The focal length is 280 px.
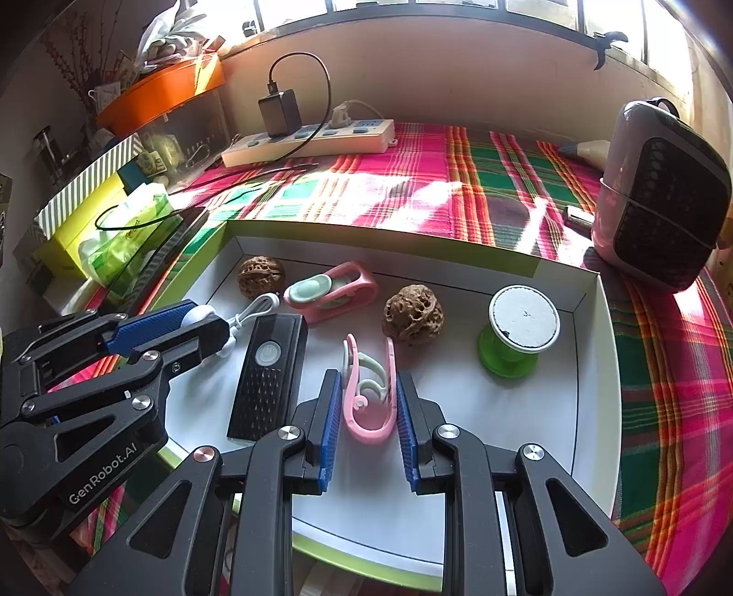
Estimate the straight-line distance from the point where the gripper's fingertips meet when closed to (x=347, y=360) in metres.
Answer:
0.02

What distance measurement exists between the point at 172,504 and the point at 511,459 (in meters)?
0.10

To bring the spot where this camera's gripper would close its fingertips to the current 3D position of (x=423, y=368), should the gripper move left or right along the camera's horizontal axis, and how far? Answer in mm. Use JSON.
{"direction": "right", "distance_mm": 28}

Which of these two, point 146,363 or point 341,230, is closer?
point 146,363

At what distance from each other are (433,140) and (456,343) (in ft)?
0.99

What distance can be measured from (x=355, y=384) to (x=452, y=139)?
1.146 feet

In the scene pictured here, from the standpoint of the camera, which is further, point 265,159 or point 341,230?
point 265,159

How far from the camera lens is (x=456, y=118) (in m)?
0.36

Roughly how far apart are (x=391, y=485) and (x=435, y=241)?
0.12 metres

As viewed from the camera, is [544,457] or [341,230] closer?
[544,457]

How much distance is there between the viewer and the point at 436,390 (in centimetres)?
12.5

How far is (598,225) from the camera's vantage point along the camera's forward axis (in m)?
0.15

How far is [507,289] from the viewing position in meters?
0.12

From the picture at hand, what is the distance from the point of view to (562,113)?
0.935 ft

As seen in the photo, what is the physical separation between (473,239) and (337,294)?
109 mm

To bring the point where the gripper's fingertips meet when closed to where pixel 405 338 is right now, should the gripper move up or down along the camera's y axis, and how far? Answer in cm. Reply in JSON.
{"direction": "up", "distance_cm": 2.3}

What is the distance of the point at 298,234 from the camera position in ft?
0.55

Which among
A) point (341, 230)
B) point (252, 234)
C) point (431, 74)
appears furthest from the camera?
point (431, 74)

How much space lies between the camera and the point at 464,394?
4.76 inches

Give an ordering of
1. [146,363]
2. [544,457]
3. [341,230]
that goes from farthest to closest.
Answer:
[341,230] > [146,363] > [544,457]

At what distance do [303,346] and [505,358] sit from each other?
0.324 feet

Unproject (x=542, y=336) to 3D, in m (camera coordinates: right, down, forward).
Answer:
(0.073, 0.012, 0.098)

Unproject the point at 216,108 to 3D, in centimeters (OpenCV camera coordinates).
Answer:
(-29.2, -39.0, 39.4)

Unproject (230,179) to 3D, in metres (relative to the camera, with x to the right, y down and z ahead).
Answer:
(-0.183, -0.176, 0.325)

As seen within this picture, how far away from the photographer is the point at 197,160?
40.5 cm

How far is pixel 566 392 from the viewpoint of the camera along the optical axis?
0.11 metres

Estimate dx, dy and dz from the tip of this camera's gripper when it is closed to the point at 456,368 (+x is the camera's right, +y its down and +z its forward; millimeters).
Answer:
(43, -7, 0)
